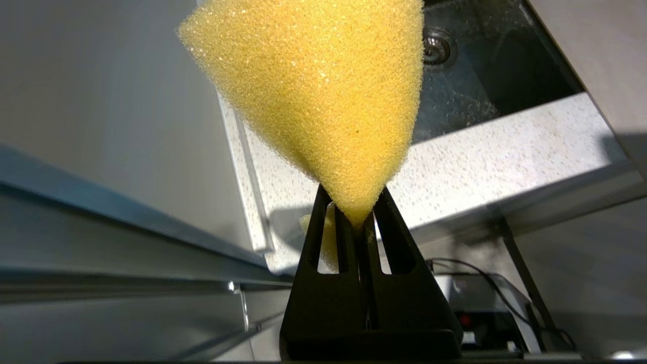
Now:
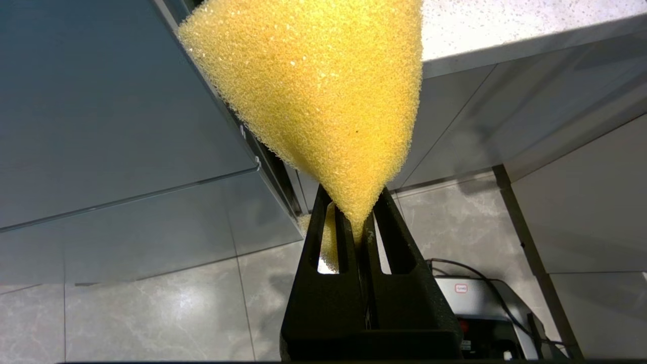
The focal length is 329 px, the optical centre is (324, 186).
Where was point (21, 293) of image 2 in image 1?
out of view
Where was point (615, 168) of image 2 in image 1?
[614, 243]
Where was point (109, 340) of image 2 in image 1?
out of view
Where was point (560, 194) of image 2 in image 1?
[563, 256]
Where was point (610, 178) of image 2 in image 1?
[610, 250]
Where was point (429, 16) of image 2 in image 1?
[414, 179]
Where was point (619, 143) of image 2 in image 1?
[615, 220]
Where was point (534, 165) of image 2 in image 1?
[533, 225]
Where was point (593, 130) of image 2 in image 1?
[589, 205]
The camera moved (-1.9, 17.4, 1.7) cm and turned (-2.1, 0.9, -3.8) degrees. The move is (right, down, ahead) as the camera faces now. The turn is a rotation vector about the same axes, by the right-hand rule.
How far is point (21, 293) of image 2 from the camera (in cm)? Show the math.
Same point in image 1: out of view, so can't triangulate
Depth by eye: about 108.9 cm
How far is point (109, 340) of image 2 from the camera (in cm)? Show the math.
Same point in image 1: out of view, so can't triangulate
Depth by eye: about 103.1 cm
